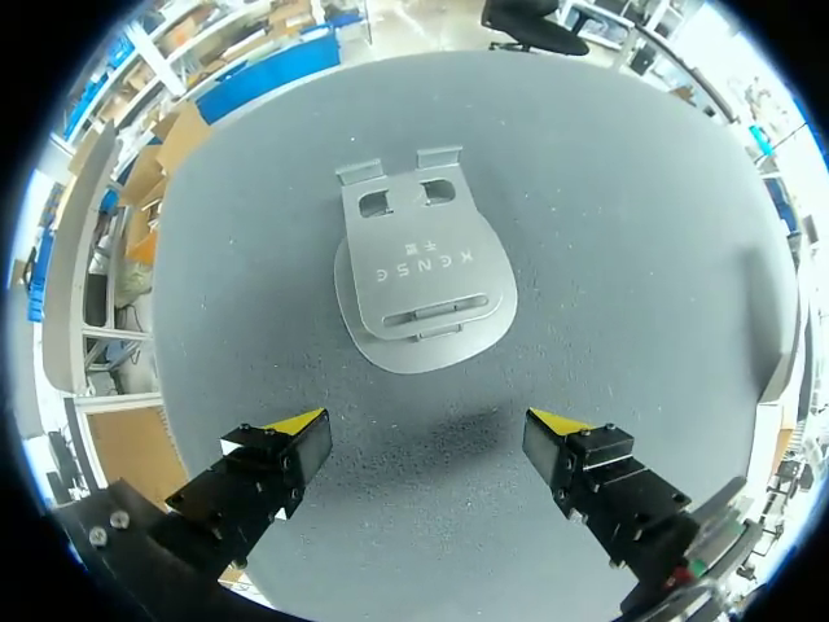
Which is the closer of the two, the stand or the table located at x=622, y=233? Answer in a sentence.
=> Between the table and the stand, the nearer to the camera turns out to be the stand.
